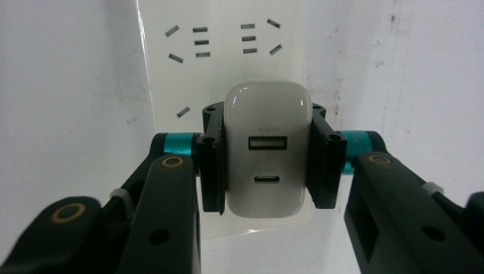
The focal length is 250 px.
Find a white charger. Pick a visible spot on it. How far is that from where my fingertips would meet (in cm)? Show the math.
Where the fingertips would meet: at (261, 151), depth ≈ 11.2 cm
White charger: at (267, 106), depth ≈ 9.0 cm
Forward = object depth − fingertip depth = 9.0 − 11.2 = -2.2 cm
Right of the fingertips ≈ 0.1 cm
Down from the fingertips ≈ -1.7 cm
Distance = √(forward² + right² + down²) = √((-2.2)² + 0.1² + (-1.7)²) = 2.8 cm
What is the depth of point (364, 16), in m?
0.169
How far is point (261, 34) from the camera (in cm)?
13.3
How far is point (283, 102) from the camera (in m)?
0.090
